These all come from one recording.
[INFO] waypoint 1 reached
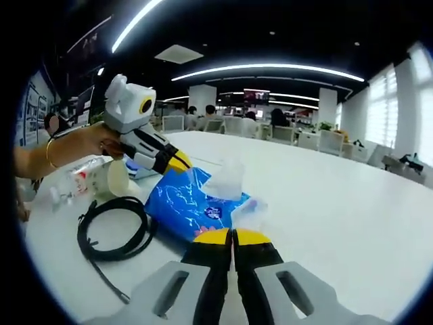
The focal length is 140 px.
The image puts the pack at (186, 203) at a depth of 157mm.
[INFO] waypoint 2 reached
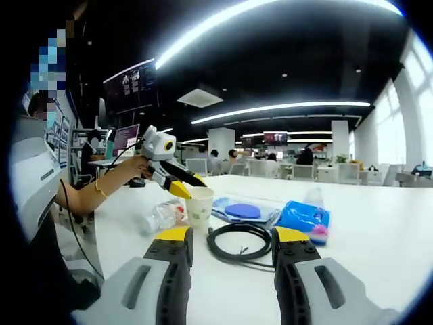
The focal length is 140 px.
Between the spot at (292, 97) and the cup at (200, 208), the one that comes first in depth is the cup at (200, 208).
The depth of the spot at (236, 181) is 1084mm.
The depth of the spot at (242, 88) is 3334mm.
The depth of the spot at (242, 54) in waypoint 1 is 2977mm.
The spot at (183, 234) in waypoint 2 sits 98mm from the camera.
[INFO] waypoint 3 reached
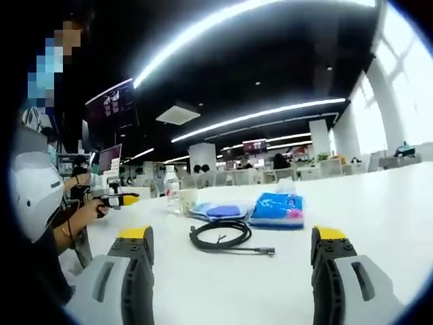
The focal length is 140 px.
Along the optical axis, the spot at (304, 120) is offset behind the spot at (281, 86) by 1714mm.
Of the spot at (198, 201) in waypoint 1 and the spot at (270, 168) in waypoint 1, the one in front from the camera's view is the spot at (198, 201) in waypoint 1.
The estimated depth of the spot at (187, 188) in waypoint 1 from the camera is 177mm.
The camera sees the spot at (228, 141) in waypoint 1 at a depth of 822mm.
